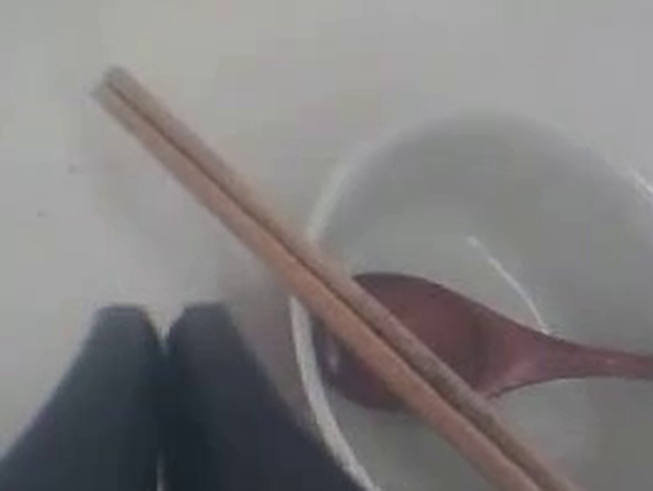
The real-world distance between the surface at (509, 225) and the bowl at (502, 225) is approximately 3 mm.
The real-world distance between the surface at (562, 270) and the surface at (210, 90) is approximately 120 mm.
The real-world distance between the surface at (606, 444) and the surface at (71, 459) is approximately 309 mm.
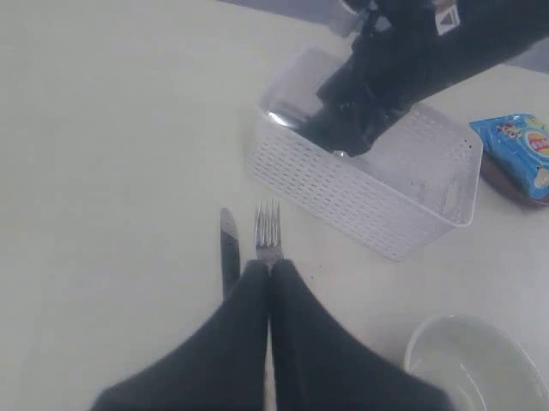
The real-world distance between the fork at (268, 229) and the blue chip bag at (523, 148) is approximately 442 mm.
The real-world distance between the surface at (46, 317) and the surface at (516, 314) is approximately 455 mm.
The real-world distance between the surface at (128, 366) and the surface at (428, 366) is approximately 259 mm.
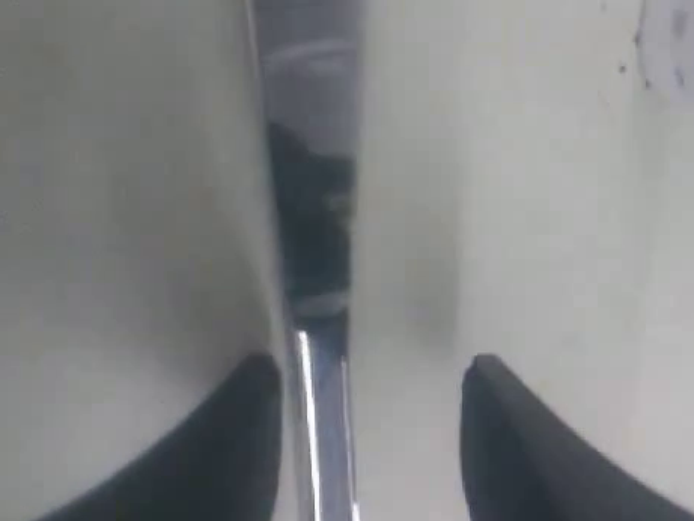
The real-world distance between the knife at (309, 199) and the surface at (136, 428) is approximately 50 mm.
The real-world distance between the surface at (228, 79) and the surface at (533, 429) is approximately 68 mm.
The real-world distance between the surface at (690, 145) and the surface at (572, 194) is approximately 28 mm.
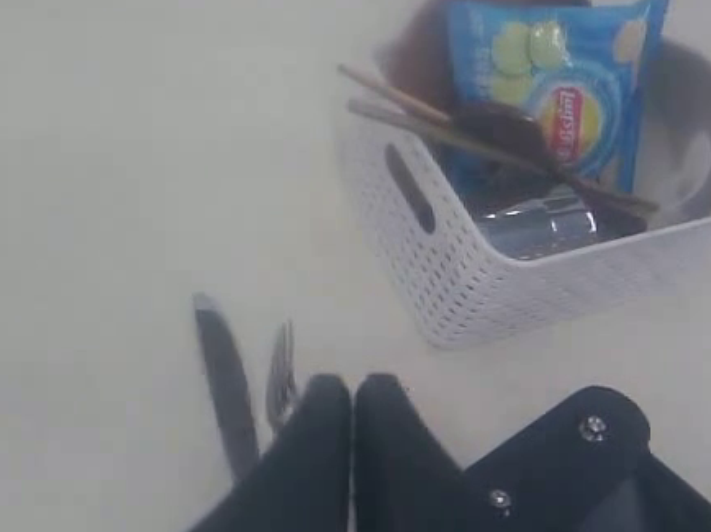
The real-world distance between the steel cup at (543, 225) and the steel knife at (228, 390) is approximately 181 mm.
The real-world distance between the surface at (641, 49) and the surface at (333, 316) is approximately 240 mm.
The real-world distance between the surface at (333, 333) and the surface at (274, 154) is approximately 122 mm.
